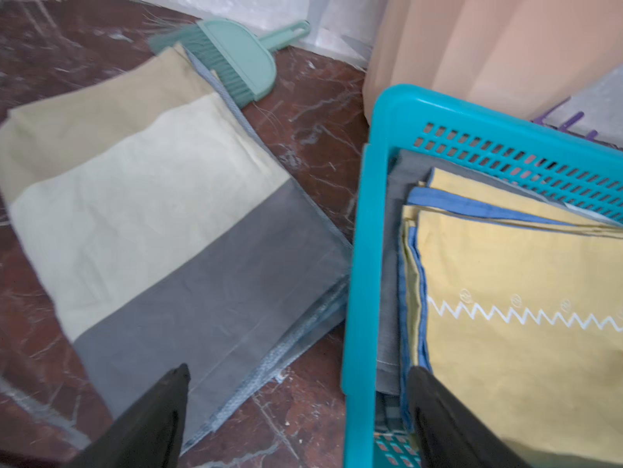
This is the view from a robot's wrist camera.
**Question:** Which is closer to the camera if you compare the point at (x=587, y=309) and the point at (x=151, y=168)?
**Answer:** the point at (x=151, y=168)

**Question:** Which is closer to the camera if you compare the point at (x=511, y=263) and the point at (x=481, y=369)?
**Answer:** the point at (x=481, y=369)

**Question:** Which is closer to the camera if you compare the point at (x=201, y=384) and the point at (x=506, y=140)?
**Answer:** the point at (x=201, y=384)

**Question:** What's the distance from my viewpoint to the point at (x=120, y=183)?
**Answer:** 20.6 centimeters

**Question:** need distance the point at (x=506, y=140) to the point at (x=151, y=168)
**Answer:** 29.4 centimeters

